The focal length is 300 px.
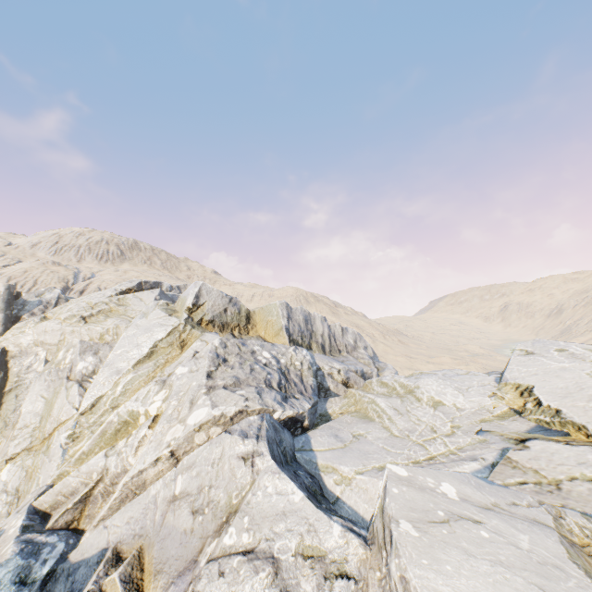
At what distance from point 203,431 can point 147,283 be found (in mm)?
28507

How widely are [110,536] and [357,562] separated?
6.67 metres

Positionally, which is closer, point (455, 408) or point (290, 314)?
point (455, 408)

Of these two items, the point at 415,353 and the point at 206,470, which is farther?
the point at 415,353

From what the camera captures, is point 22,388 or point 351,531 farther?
point 22,388

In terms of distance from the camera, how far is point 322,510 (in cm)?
594

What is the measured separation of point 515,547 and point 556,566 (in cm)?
44

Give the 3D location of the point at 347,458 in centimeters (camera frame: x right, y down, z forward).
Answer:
(158, 499, 910)

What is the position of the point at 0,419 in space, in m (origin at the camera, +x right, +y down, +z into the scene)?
(-21.47, 8.97, 21.50)

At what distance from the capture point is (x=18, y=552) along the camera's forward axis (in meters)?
7.38

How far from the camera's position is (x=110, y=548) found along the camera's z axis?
739 cm

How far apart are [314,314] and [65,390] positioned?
1820 centimetres

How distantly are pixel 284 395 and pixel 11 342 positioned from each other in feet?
87.0

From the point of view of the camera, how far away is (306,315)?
24.6 meters

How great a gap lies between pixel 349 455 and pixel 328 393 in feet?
27.0

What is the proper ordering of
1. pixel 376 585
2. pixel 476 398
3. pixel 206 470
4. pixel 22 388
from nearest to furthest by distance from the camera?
pixel 376 585 < pixel 206 470 < pixel 476 398 < pixel 22 388

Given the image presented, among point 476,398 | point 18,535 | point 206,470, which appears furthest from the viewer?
point 476,398

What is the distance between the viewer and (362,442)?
33.7 feet

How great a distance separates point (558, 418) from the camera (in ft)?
27.0

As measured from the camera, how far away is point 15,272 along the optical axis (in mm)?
58781

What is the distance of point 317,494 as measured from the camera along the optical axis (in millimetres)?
7957

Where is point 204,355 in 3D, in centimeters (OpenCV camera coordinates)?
(-385, 252, 1252)

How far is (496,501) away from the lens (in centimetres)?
507
